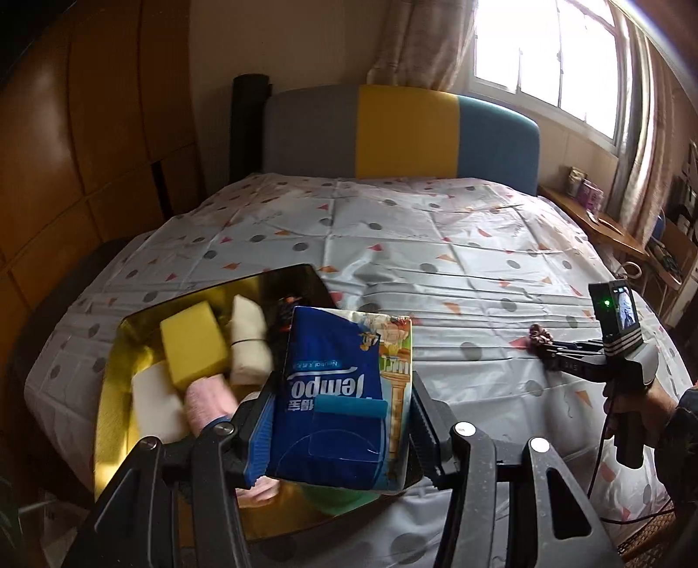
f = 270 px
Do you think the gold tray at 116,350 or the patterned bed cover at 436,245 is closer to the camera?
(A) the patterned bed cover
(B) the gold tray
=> (B) the gold tray
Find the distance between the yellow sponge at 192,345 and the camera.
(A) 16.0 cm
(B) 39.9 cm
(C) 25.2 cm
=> (C) 25.2 cm
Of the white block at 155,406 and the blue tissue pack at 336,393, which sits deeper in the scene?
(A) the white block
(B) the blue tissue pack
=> (A) the white block
